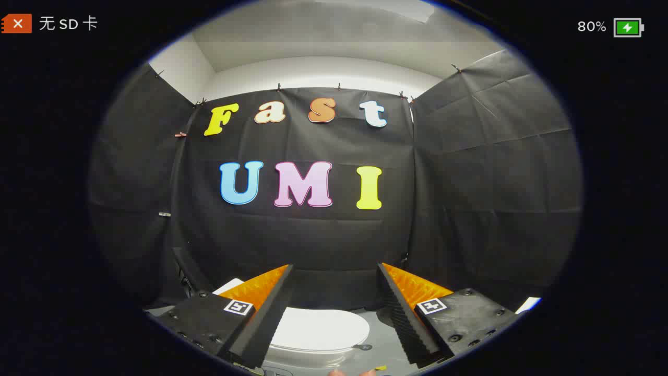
A string stretched from the booth wall at (470, 183) to the room wall at (318, 70) would measure 164.2 centimetres.
Comparing the room wall at (318, 70) and the spot at (429, 228), the more distant object is the room wall at (318, 70).
From the spot at (310, 218) to the spot at (287, 150) it is 52.4 centimetres.
The scene depth at the spot at (401, 90) is 124.5 centimetres.
In the real scene, the spot at (401, 90) and the spot at (429, 228) are separated by 141.2 centimetres, point to point.
From the lens, the booth wall at (470, 183) is about 72.6 centimetres away.
Measured point to point, the spot at (226, 131) and the spot at (318, 139) are 73.3 centimetres apart.
The spot at (287, 150) has a depth from the camera of 105.0 centimetres.
